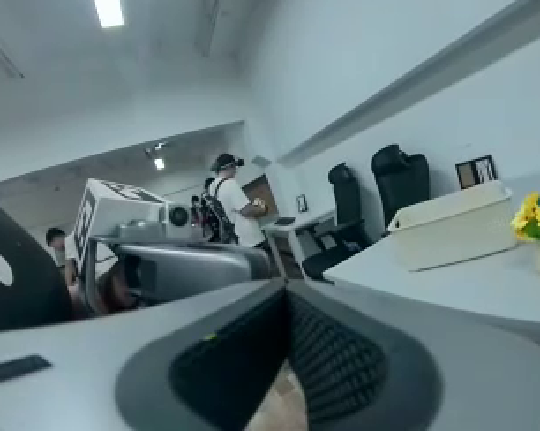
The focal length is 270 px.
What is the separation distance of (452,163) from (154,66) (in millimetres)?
3261

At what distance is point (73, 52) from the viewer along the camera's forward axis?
230.4cm

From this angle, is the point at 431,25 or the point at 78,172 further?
the point at 78,172

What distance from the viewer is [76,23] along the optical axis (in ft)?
6.289

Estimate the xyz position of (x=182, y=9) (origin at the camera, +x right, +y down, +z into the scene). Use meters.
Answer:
(-0.955, -2.034, 2.153)

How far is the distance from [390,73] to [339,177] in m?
1.033

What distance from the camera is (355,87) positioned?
1.553 meters

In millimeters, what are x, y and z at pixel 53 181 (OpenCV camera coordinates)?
(-4511, -495, 4803)

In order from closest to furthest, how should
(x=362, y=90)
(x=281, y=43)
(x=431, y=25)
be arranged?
(x=431, y=25)
(x=362, y=90)
(x=281, y=43)

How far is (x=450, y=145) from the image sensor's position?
4.138 ft

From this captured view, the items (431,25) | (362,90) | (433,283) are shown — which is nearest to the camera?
(433,283)

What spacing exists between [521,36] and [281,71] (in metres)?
2.048

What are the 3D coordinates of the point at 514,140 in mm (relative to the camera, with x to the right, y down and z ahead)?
(1145, -293, 922)

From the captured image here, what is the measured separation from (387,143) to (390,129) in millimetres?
113

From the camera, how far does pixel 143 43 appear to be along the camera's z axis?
8.144ft

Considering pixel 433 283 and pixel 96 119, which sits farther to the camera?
pixel 96 119

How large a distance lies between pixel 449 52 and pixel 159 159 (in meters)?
5.156

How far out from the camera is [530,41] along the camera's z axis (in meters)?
0.647

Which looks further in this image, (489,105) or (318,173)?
(318,173)

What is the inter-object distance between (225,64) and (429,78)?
270.2 centimetres

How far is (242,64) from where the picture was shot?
309.9 cm

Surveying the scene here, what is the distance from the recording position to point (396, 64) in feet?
3.921

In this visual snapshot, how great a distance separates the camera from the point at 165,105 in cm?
288.1
